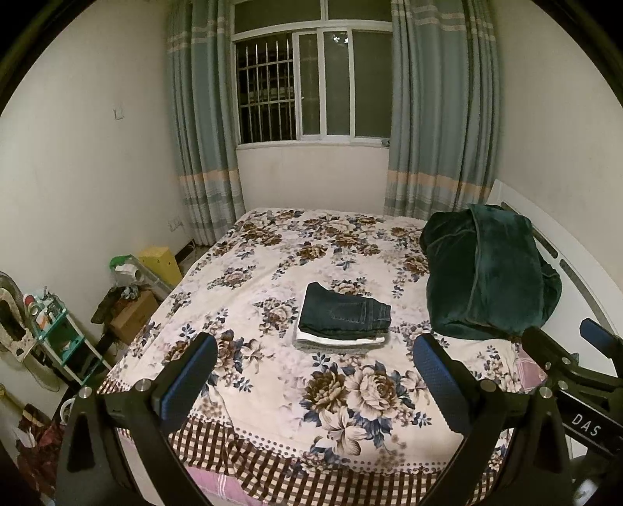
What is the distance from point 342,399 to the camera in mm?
672

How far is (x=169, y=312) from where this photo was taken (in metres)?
1.010

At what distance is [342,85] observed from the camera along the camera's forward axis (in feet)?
5.113

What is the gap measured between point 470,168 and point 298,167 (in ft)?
4.689

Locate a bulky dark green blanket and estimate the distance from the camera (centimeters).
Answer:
(486, 272), 79.6 centimeters

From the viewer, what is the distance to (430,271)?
3.499 feet

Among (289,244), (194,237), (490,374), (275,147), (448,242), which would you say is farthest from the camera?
(194,237)

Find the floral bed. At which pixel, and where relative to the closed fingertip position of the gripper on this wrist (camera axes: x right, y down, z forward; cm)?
(272, 249), offset (-24.2, -11.9, 127.3)

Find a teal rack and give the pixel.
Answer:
[65, 343]

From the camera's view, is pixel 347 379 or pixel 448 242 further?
pixel 448 242

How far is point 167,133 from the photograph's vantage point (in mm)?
1727

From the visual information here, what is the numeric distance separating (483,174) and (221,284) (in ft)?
6.637

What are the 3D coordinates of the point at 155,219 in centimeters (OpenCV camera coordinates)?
(-146.8, -40.8, 185.6)

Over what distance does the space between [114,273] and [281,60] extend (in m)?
2.303

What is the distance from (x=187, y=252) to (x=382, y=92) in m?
2.443

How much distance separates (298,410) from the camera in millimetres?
639

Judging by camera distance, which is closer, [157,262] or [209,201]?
[157,262]

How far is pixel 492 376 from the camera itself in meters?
0.656

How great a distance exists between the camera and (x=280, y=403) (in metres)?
0.657

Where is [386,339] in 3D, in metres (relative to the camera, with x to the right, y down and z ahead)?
(0.281, 0.295, 0.862)
